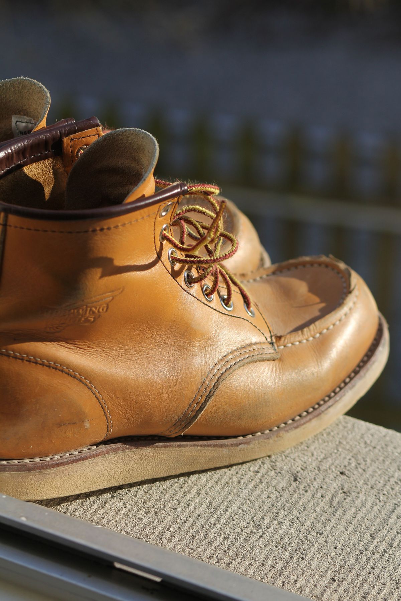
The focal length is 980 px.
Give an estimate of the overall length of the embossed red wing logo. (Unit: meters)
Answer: 0.047
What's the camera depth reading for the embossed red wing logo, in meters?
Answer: 0.538
